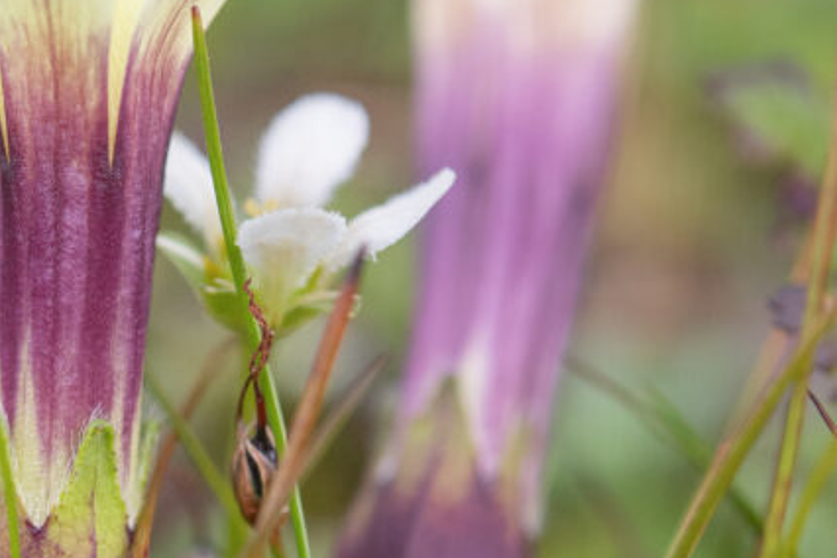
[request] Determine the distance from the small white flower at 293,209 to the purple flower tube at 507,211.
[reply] roughly 0.9 in
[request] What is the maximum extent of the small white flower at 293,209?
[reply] I'd guess 0.4 in.
